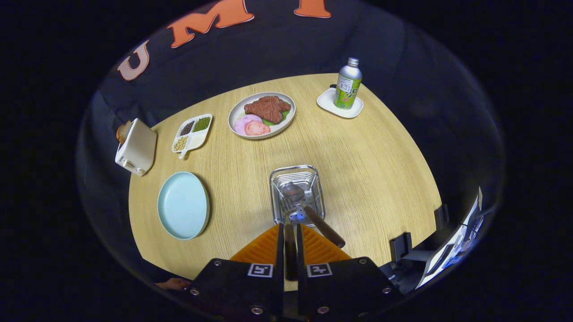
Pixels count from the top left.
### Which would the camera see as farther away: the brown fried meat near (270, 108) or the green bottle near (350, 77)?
The brown fried meat sits farther back.

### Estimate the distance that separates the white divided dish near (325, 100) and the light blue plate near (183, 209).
My estimate is 56.2 centimeters.

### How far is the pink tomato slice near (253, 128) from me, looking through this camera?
The depth is 38.3 centimeters.

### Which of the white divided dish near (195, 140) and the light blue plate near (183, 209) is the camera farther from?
I think the white divided dish.

